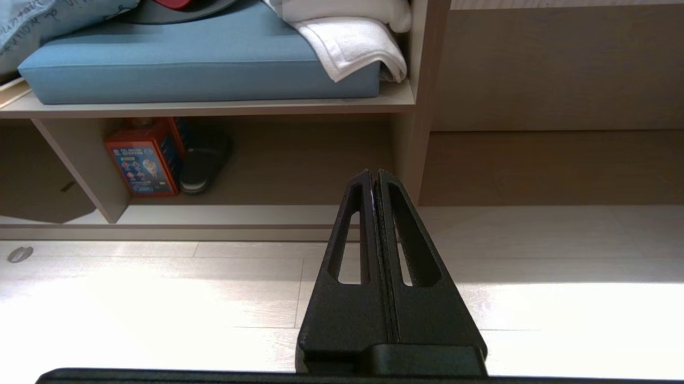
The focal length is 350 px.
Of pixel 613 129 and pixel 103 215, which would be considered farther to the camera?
pixel 613 129

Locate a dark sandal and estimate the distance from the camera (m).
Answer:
[206, 162], 1.033 m

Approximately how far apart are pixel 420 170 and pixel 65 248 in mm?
1013

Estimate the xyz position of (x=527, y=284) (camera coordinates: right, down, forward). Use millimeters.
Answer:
(453, 220, 848)

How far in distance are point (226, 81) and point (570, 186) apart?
3.381ft

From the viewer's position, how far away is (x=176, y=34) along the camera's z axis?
0.721m

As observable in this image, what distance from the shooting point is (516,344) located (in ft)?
2.458

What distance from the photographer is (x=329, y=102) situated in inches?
27.05

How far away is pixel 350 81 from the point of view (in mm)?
666

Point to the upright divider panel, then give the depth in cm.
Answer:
(409, 139), 75.0 cm

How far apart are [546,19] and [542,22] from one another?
0.012 metres

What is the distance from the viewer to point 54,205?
3.321 feet

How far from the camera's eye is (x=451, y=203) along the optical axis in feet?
3.426

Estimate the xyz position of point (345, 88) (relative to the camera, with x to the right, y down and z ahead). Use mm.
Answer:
(6, -206, 678)

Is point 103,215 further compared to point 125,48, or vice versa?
point 103,215

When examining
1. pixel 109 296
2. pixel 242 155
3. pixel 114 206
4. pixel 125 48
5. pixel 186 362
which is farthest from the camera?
pixel 242 155

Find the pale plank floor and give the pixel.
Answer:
(161, 298)

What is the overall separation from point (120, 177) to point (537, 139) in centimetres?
135.1

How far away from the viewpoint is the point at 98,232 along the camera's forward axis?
976 mm

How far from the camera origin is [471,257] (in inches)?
35.94
